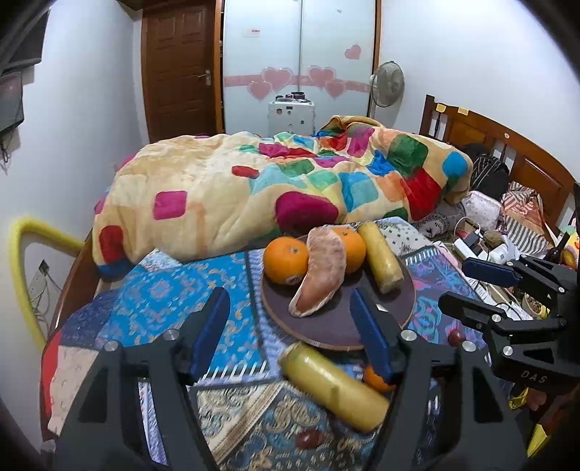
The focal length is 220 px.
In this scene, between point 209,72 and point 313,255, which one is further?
point 209,72

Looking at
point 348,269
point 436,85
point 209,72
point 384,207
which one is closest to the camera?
point 348,269

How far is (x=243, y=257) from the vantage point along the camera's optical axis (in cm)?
33.3

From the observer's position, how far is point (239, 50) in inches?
55.12

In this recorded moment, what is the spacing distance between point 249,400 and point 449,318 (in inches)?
10.44

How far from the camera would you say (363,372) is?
18.7cm

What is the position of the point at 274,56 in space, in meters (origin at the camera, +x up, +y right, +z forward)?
(1.562, -0.139, 1.505)

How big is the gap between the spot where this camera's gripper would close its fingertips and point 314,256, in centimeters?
11.7

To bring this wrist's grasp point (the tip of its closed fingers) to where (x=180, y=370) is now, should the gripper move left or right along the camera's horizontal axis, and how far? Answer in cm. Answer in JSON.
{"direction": "left", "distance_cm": 3.7}

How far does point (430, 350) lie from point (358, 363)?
0.539 ft

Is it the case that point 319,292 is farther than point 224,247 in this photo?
No

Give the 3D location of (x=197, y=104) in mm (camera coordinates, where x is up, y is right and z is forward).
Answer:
(1469, -1058, 2056)

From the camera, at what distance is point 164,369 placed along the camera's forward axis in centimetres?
5.4

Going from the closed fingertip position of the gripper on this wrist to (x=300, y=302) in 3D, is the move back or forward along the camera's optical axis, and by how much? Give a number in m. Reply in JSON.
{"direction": "forward", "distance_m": 0.105}

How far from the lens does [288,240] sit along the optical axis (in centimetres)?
27.5

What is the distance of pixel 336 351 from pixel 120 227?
597 millimetres

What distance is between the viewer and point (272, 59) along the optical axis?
151.6cm

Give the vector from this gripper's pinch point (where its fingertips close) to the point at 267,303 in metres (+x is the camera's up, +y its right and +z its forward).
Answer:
(-0.043, -0.026, 0.110)

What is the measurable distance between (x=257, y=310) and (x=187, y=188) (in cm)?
41.6

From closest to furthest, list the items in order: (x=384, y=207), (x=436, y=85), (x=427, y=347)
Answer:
(x=427, y=347)
(x=384, y=207)
(x=436, y=85)

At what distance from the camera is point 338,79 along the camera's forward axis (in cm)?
172.8

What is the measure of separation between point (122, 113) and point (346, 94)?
7.422 feet

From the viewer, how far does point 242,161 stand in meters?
0.706

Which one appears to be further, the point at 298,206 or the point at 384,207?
the point at 384,207

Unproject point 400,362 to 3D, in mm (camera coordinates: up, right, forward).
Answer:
(-46, 39, 63)

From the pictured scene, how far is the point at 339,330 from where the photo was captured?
22.2cm

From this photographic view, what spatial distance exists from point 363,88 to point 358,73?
17.1cm
